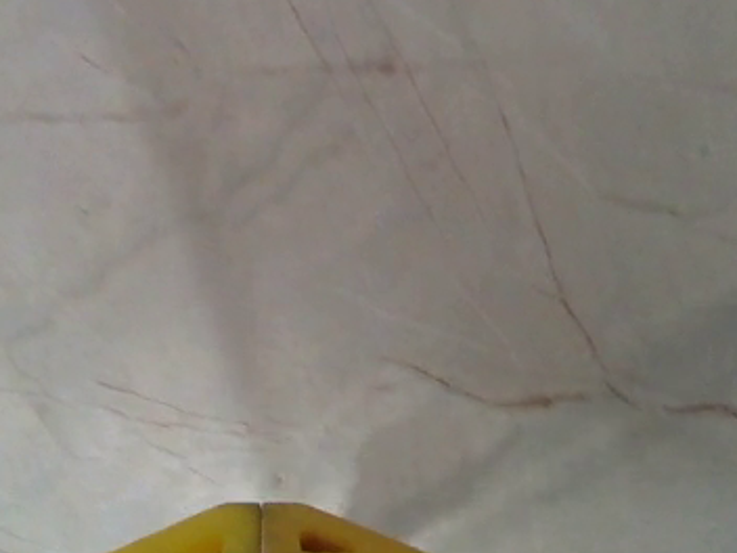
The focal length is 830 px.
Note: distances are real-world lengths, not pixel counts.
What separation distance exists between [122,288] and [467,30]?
0.235 ft

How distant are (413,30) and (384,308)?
0.042m

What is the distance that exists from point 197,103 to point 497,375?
0.209 feet

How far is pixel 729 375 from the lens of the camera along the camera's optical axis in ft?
0.386

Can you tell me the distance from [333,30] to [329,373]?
5.4cm

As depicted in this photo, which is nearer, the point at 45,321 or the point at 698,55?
the point at 698,55

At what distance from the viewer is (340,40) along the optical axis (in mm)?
124

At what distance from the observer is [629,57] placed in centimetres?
11.5

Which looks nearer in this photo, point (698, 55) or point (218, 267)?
point (698, 55)

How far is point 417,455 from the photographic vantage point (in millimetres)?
131

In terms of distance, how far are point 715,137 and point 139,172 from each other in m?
0.087

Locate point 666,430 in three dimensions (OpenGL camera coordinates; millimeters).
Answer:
(40, -21, -121)

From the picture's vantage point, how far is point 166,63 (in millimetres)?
132

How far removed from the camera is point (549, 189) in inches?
4.72

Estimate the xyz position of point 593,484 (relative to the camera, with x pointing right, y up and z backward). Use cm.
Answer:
(3.2, -3.0, -12.4)

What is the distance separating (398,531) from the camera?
13.3cm

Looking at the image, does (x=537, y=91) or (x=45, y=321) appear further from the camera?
(x=45, y=321)

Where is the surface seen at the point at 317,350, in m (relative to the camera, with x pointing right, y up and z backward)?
(-0.009, -0.012, -0.133)

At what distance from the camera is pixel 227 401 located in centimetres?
13.8

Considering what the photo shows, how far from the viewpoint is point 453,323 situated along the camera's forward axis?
12.6 centimetres
